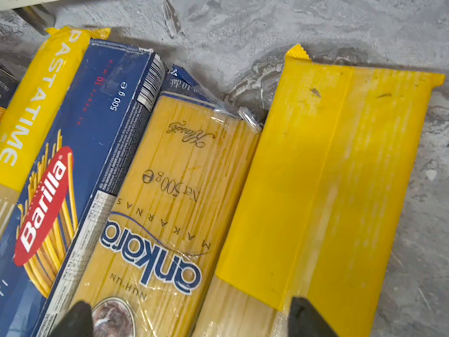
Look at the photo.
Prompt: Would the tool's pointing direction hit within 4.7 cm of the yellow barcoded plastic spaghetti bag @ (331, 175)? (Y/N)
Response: N

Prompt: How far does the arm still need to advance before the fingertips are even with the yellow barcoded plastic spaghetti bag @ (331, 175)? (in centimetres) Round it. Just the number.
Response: 9

